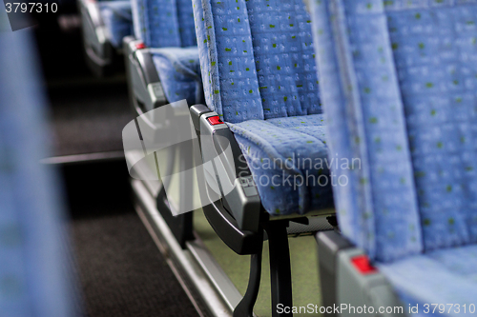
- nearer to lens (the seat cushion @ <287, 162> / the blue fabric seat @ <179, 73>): The seat cushion.
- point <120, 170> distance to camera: 3.7 m.
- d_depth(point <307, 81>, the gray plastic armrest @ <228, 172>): 0.3 m.
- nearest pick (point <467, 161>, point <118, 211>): Point <467, 161>.
